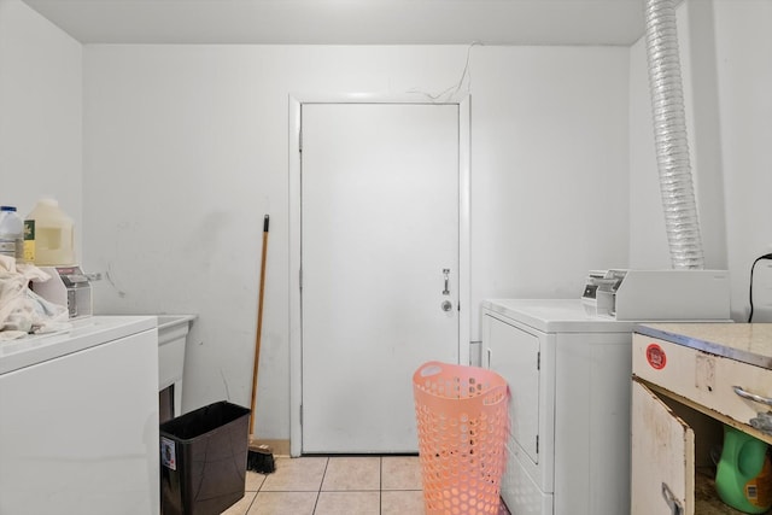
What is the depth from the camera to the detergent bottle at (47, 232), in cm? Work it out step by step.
Edges: (50, 198), (50, 266)
True size across the view ≈ 22.8 cm
Apparent size = 266 - 198 = 68 px
Focal length ≈ 380 px
Distance from the camera = focal length * true size / apparent size = 380 * 22.8 / 68 = 127.4 cm
